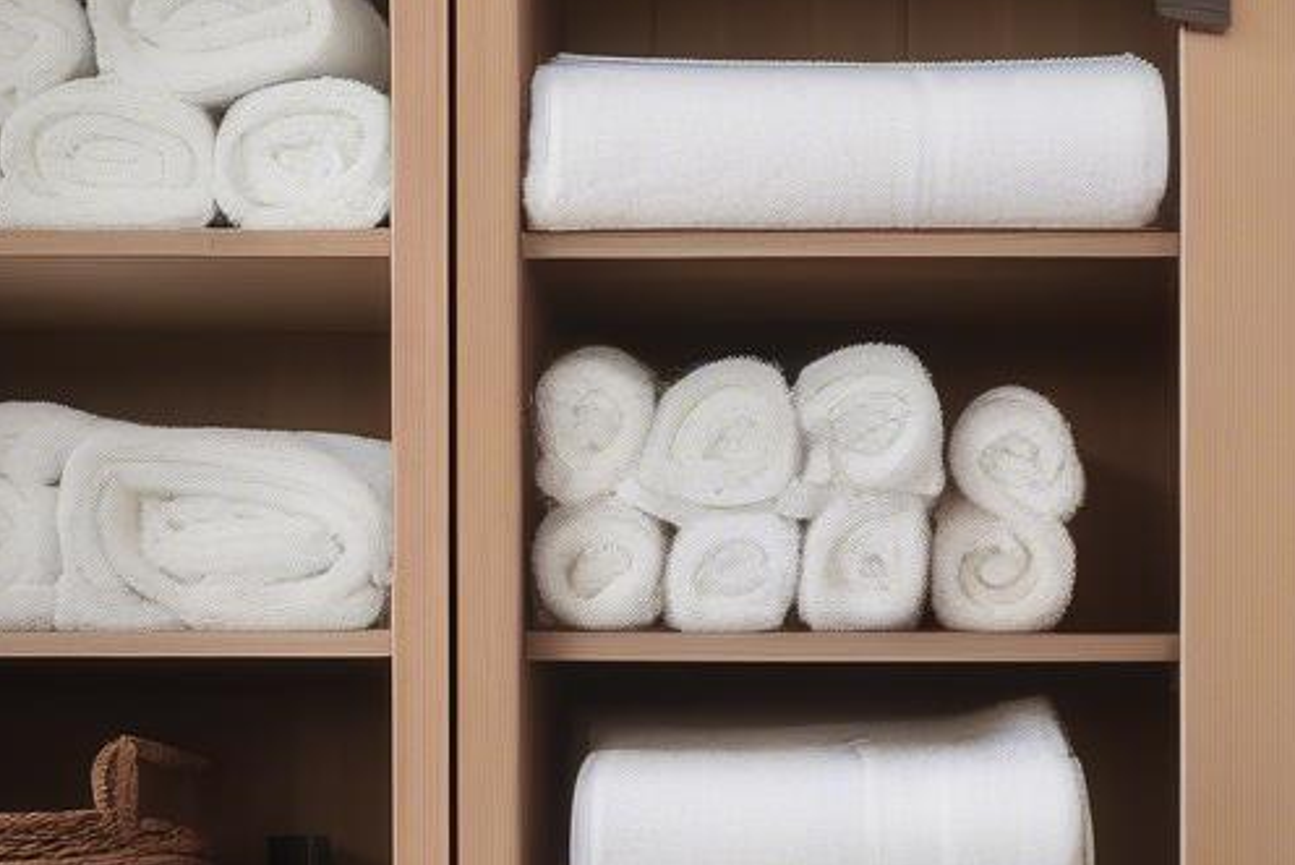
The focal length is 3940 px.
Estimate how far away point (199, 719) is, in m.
2.132
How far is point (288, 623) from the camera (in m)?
1.914
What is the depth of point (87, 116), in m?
1.893
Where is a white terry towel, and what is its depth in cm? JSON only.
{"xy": [847, 147], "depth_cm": 184.2}
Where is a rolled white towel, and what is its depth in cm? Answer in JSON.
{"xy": [225, 531], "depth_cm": 191.5}
